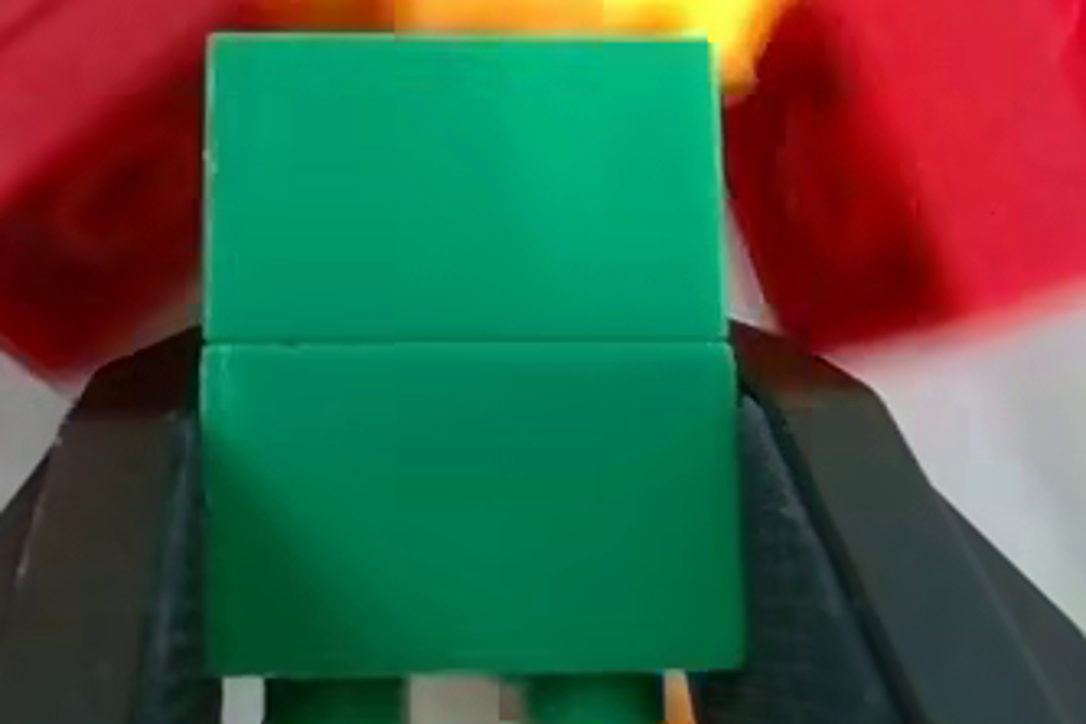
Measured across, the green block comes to 2.0 centimetres.
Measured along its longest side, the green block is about 3.2 centimetres.
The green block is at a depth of 8.0 centimetres.
